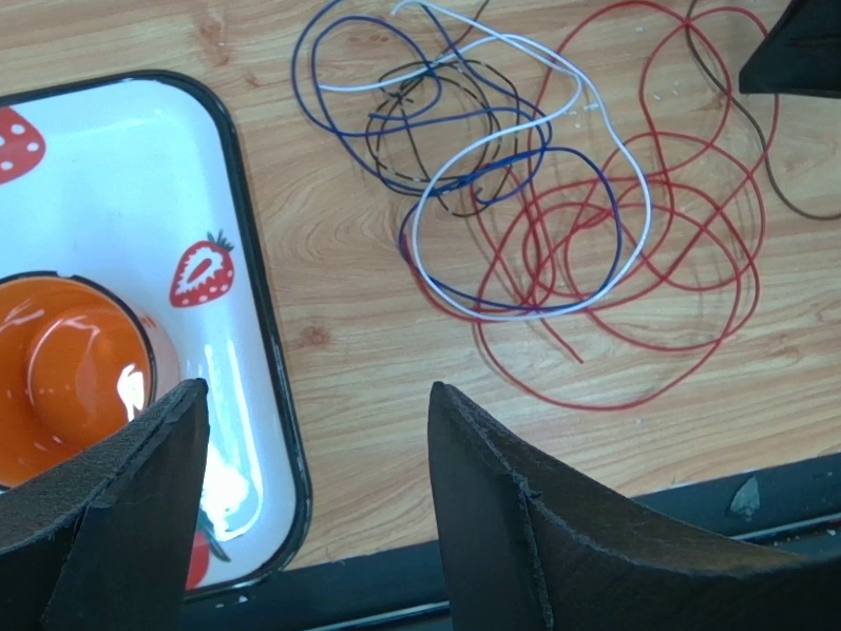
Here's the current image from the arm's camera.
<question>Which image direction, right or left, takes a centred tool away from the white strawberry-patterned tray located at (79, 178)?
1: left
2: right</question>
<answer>2</answer>
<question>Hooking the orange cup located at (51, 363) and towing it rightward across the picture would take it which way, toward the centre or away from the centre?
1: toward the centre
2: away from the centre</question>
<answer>1</answer>
